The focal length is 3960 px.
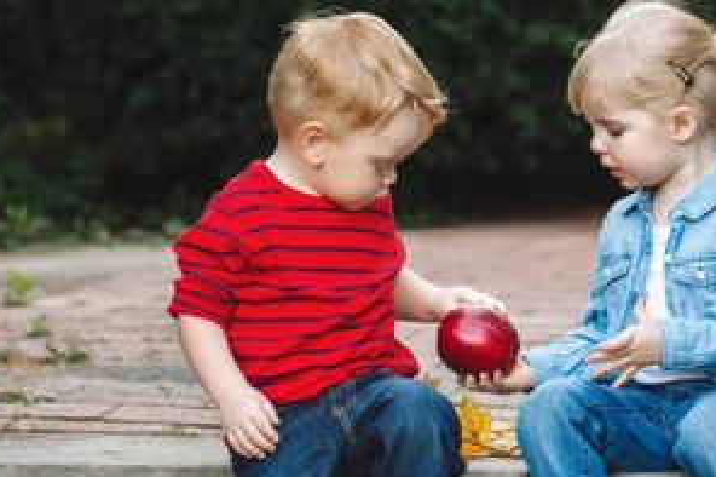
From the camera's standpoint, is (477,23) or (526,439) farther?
(477,23)

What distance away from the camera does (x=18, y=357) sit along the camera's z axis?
31.7 feet

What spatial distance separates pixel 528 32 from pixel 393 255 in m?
6.93

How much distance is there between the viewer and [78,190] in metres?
16.3

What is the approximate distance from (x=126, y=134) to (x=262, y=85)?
74.1 inches

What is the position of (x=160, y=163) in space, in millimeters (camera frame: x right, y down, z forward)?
(-809, -308, 16321)

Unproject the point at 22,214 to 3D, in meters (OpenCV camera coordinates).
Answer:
(-1.28, -0.09, 15.19)

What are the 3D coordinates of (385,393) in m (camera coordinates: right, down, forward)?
(0.05, 0.27, 7.01)

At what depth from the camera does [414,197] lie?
15.5 m

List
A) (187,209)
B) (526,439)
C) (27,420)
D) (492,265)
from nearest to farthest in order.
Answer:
(526,439)
(27,420)
(492,265)
(187,209)

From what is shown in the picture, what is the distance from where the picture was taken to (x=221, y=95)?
14893 mm

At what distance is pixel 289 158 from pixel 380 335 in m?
0.38

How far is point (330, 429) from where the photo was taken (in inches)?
273

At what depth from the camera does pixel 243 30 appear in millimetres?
14364

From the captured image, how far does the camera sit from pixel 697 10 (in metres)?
14.4

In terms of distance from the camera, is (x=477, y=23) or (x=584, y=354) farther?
(x=477, y=23)

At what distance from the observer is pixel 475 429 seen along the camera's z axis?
7.42 metres

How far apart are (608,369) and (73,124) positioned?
10.4 meters

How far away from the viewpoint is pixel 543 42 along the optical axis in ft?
46.4

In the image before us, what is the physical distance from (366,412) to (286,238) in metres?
0.34

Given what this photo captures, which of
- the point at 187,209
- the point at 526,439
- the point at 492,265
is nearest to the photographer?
the point at 526,439

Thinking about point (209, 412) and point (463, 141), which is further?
point (463, 141)

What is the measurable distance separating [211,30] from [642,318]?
25.4 feet
